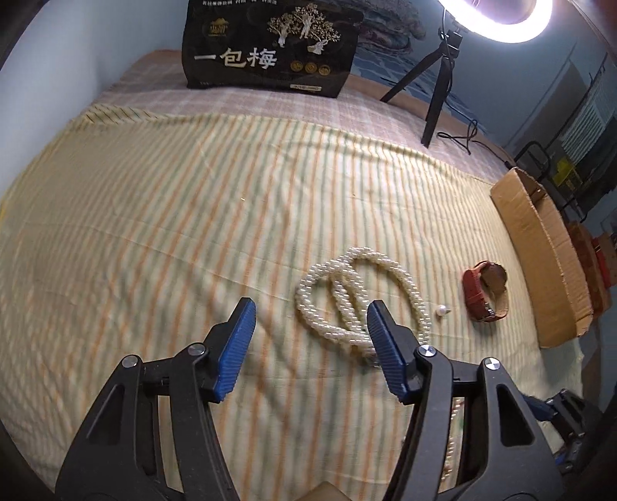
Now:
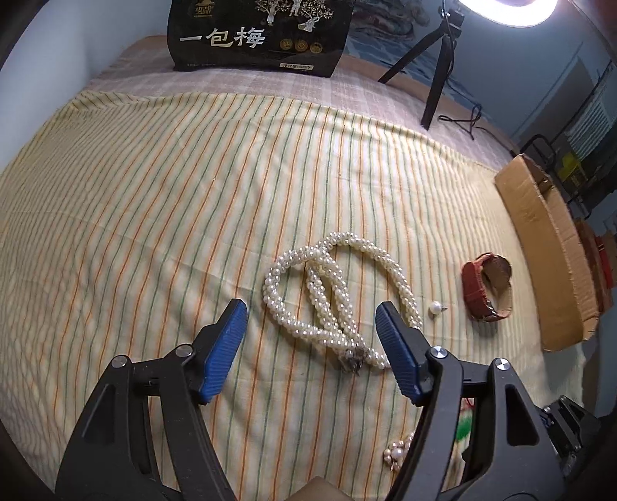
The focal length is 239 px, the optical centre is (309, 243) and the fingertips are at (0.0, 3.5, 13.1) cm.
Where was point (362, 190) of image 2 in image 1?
[373, 208]
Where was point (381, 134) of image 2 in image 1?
[388, 155]
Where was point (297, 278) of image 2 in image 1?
[324, 288]
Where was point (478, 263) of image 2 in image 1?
[477, 270]
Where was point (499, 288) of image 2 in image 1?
[496, 292]
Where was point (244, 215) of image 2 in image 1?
[274, 233]
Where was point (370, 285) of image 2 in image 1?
[385, 292]
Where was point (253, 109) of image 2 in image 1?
[271, 131]
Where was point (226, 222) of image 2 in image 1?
[258, 239]
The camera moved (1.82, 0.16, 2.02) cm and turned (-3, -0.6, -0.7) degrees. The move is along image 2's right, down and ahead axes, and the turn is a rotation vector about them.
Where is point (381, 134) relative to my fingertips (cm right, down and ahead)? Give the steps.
Same point in image 1: (388, 155)
Lens distortion: too large to triangulate
Depth: about 22.1 cm
Right of the camera: about 7.5 cm
Down from the camera: about -11.3 cm
From the fingertips = (right, down, depth) - fingertips = (7.5, -11.3, 22.1) - (0.0, 3.5, 13.1) = (7.5, -14.8, 9.0) cm
Is that point where the fingertips would close? no
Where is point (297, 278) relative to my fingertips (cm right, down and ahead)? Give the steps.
Same point in image 1: (324, 288)
Lens distortion: small
Corrected for the turn = (324, 288) rotated by (3, 0.6, 0.7) degrees = (326, 275)
Shift in x = 326 - 297 = 29 px
Pixels from centre = 326 - 309 = 17 px
Depth = (focal length * move right - pixels from centre * move ahead) / shift = (239 * 1.82 - 17 * 2.02) / 29 = (434.98 - 34.34) / 29 = 400.64 / 29 = 13.8 cm
Right of the camera = (x - centre x) * depth / focal length = (297 - 309) * 13.8 / 239 = -0.7 cm
Down from the camera = (y - centre y) * depth / focal length = (278 - 243) * 13.8 / 239 = 2.0 cm
From the fingertips = (right, down, depth) - fingertips = (-0.7, 2.0, 13.8) - (0.0, 3.5, 13.1) = (-0.7, -1.5, 0.7) cm
Is that point where the fingertips would close? maybe
